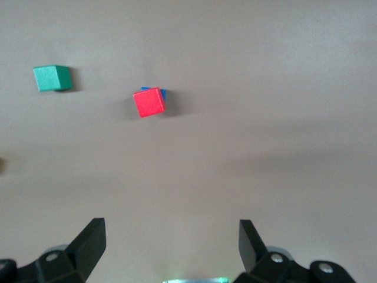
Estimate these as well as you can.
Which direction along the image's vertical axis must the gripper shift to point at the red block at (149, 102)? Shift up.
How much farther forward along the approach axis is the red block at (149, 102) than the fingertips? Something like 11.5 inches.
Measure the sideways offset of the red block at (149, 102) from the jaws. Around 2.6 inches to the left.
